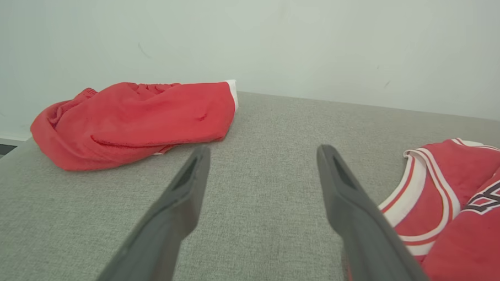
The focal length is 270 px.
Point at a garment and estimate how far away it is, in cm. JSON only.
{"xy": [124, 123], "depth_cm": 28.9}
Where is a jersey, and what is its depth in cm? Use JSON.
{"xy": [450, 167], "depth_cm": 29.0}
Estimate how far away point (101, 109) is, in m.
0.307
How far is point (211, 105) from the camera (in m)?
0.322
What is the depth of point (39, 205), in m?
0.235
